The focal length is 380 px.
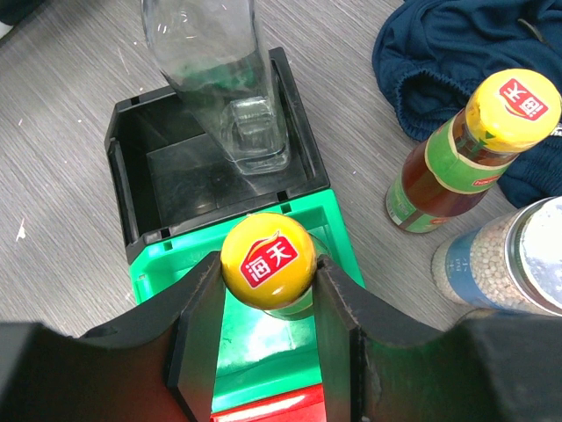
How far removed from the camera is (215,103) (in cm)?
21.5

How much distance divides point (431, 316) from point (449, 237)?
6.7 centimetres

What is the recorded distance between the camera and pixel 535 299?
18.2cm

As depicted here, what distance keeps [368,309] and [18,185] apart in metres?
0.418

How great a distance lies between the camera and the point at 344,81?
0.367 m

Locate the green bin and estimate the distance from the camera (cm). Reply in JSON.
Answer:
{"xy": [157, 268], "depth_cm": 30.3}

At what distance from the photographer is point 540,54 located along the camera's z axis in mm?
308

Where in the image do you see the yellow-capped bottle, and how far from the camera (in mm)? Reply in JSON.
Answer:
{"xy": [268, 261], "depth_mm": 125}

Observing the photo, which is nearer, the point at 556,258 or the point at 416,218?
the point at 556,258

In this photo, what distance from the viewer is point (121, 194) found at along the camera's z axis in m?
0.325

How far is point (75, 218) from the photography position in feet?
1.212

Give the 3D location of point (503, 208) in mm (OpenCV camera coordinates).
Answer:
(190, -2, 326)

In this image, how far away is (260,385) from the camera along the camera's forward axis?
0.245 metres

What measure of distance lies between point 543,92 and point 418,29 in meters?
0.207

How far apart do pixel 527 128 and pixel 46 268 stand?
0.398 metres

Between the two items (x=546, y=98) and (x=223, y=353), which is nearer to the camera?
(x=546, y=98)

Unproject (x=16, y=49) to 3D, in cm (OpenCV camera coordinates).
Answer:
(-29.8, -18.1, 42.0)

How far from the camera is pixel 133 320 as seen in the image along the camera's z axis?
0.267 ft

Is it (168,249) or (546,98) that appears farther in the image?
(168,249)
